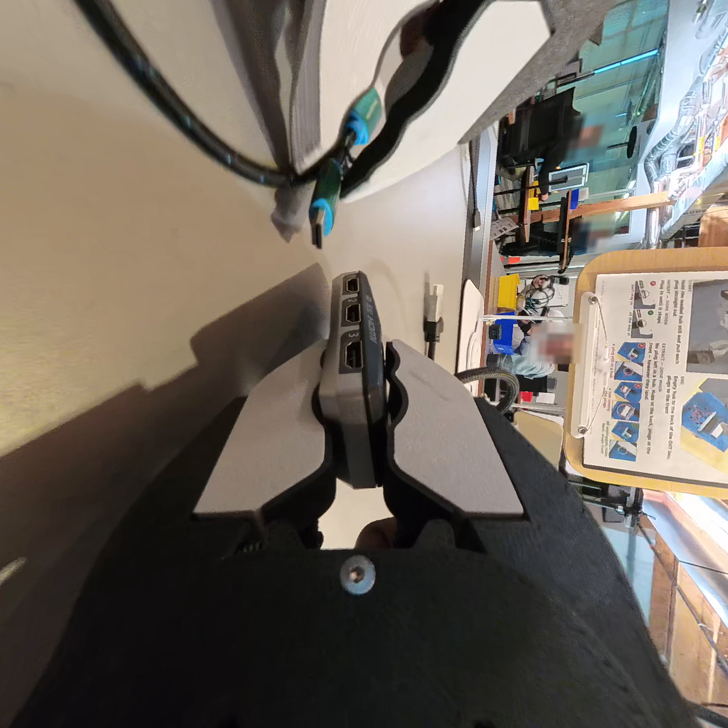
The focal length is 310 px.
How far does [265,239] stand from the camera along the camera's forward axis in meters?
0.13

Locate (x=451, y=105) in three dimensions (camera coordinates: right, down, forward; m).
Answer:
(0.033, -0.099, 0.117)

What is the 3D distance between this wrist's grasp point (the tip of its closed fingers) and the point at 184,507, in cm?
9.6

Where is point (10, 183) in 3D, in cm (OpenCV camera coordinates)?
(-7.8, -4.0, 6.8)

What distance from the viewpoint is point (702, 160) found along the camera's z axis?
14.470 feet

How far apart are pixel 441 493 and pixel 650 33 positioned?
805.3 cm

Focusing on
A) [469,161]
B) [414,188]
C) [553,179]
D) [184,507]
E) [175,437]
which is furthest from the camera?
[553,179]

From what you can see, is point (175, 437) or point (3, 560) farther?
point (175, 437)

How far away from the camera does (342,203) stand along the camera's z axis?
17.5 cm

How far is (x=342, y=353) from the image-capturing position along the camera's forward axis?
3.76 inches

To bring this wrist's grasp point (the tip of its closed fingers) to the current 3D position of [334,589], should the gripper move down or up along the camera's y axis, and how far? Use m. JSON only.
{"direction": "down", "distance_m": 0.044}

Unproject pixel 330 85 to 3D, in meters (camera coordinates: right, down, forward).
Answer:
(-0.011, -0.093, 0.102)

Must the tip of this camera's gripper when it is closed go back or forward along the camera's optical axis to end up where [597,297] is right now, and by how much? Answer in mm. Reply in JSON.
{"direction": "forward", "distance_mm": 304}

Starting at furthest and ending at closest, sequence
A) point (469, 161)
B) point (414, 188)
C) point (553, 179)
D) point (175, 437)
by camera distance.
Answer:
1. point (553, 179)
2. point (469, 161)
3. point (414, 188)
4. point (175, 437)

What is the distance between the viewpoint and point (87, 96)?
7.8 centimetres

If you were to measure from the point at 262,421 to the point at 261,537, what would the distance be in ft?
0.10

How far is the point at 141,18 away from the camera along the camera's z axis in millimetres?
86

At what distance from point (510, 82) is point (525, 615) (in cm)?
16.3

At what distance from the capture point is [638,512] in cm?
128.1

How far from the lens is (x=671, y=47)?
454.7 centimetres

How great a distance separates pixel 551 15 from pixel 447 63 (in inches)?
1.39

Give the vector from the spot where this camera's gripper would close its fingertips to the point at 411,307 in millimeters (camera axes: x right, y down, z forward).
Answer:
(44, -42, 129)

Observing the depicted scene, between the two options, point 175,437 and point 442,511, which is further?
point 175,437

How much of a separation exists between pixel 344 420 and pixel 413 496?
0.03 m

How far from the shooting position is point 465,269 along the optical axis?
0.44 m

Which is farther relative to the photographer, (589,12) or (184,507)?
(589,12)

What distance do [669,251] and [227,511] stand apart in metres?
0.62
